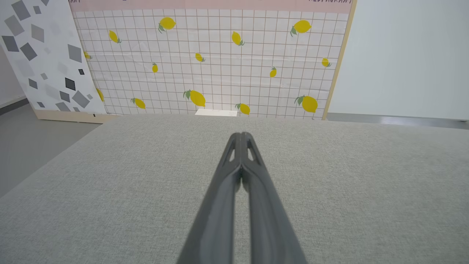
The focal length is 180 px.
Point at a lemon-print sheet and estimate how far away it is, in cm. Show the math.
Pixel: (180, 61)
Edges: (86, 59), (335, 66)
Size in pixels = sqrt((335 - 86)^2 + (66 - 59)^2) = 249 px
Physical size ≈ 123.5 cm
Distance = focal length * physical size / size in pixels = 180 * 123.5 / 249 = 89.3 cm
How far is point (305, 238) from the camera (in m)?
0.190
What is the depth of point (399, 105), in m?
1.057
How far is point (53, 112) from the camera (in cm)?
111.3
